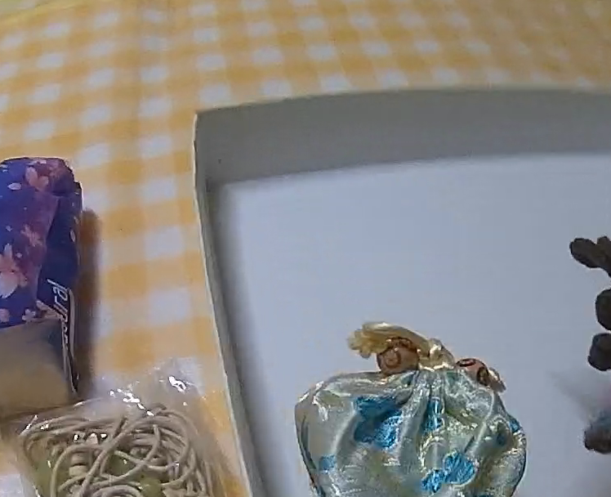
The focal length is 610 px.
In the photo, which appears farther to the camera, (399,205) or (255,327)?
(399,205)

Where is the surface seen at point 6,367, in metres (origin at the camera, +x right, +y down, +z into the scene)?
(-0.118, 0.040, 0.216)

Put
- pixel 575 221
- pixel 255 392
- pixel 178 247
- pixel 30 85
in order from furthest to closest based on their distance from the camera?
pixel 30 85
pixel 575 221
pixel 178 247
pixel 255 392

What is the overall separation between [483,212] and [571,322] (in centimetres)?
7.7

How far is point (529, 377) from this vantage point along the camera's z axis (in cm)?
26.0

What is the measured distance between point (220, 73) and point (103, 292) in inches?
7.19

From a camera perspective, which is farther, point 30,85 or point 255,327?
point 30,85

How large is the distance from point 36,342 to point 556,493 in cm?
22.1

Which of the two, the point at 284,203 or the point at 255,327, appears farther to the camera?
the point at 284,203

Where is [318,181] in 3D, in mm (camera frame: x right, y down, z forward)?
(6, -36, 330)

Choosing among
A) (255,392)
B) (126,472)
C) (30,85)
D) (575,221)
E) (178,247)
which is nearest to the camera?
(126,472)

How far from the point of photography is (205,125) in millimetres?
296

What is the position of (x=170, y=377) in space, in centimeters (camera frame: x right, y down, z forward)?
(-5.9, 5.3, 25.5)

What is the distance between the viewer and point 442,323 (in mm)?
276

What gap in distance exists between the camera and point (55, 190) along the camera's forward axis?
0.894 ft

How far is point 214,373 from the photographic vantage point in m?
0.257

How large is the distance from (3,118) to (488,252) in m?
0.319

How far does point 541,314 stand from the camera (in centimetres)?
28.2

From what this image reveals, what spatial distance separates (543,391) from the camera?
255 mm

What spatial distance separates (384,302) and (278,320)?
1.98 inches

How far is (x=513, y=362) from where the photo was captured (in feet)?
0.866

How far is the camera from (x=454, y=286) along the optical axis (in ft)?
0.952

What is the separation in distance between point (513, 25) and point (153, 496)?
44.5 centimetres
